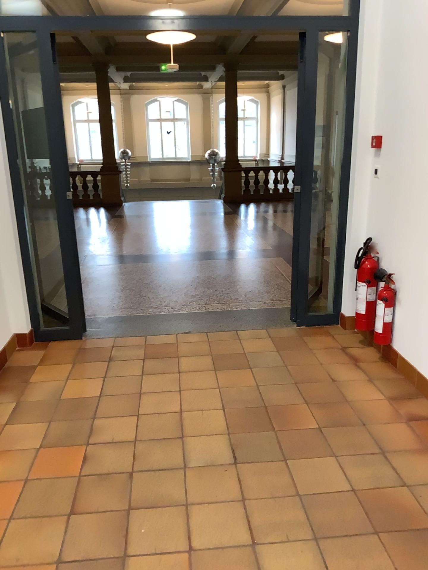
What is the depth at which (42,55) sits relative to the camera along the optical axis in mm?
3467

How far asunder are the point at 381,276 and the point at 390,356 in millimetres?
576

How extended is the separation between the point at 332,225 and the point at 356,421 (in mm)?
2215

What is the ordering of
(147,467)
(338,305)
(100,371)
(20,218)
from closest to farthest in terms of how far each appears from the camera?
(147,467), (100,371), (20,218), (338,305)

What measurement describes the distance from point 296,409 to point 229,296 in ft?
7.17

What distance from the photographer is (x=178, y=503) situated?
6.84 ft

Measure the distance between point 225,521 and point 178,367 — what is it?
1.44 meters

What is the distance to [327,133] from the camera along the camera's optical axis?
14.6 ft

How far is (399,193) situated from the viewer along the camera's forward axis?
3.12m

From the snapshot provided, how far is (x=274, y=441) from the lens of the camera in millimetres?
2516

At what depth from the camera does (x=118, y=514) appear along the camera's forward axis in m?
2.03

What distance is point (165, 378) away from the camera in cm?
319

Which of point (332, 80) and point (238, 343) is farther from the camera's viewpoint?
point (332, 80)

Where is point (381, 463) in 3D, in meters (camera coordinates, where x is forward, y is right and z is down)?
(2.32, 0.82, 0.90)

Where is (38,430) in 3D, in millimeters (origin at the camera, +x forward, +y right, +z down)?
(2633, -973, 840)

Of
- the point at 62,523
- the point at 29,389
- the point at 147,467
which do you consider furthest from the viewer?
the point at 29,389

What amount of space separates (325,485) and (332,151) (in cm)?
313

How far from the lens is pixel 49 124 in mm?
3752

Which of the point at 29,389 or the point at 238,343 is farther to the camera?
the point at 238,343

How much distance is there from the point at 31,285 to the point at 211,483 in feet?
7.28

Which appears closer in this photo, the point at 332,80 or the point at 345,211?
the point at 345,211

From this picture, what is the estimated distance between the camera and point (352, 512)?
2.03 meters

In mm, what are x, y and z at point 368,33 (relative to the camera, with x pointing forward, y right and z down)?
(3357, 1096, -1739)
